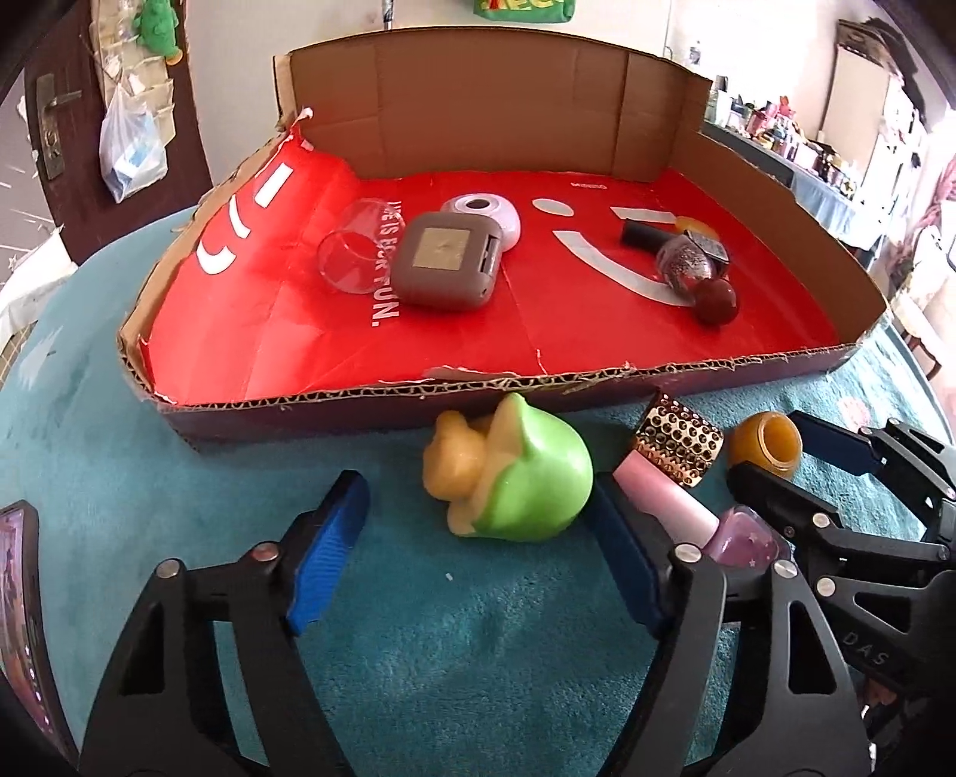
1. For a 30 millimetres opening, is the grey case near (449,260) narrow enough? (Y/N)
N
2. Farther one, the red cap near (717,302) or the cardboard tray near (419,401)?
red cap
